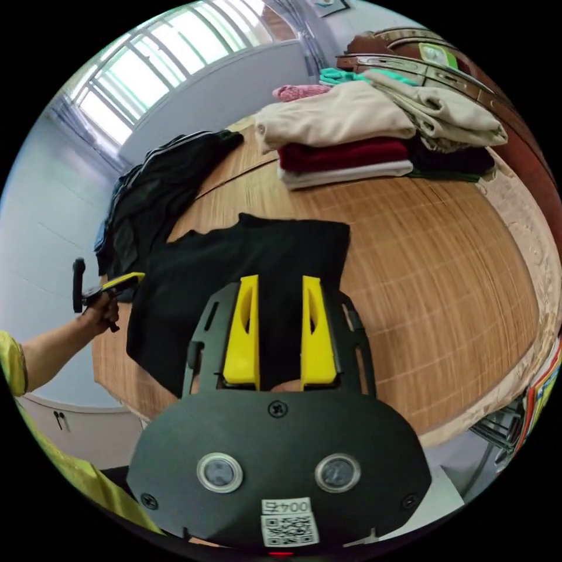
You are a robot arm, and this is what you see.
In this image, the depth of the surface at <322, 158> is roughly 25.1 centimetres.
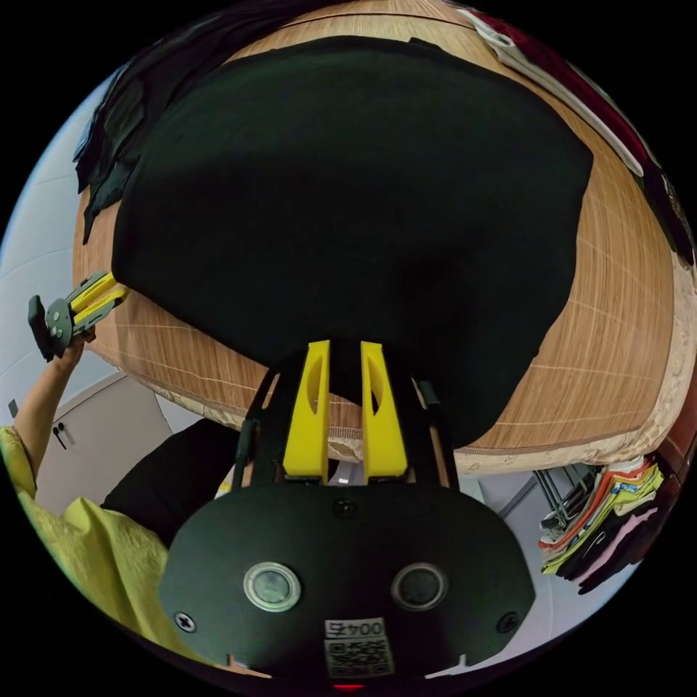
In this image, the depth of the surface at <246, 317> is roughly 12.6 centimetres.
